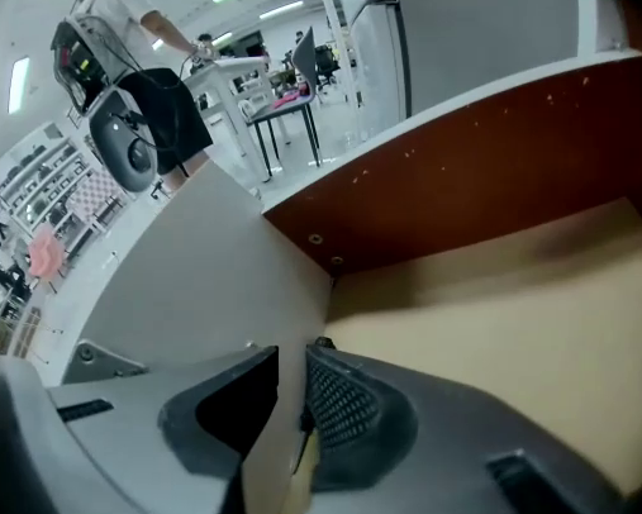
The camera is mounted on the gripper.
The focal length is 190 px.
- distance camera to the reddish-brown side wall at (460, 155) (m): 0.078
- spatial distance the reddish-brown side wall at (460, 155) to pixel (150, 328) (m): 0.173
- camera-to-pixel (440, 147) distance (m): 0.078
- pixel (262, 172) depth (m): 1.175
- pixel (169, 95) depth (m): 0.467
- pixel (357, 271) distance from lens (m): 0.171
- pixel (465, 277) or pixel (150, 328) farther away: pixel (465, 277)
- pixel (365, 266) depth estimate (m): 0.163
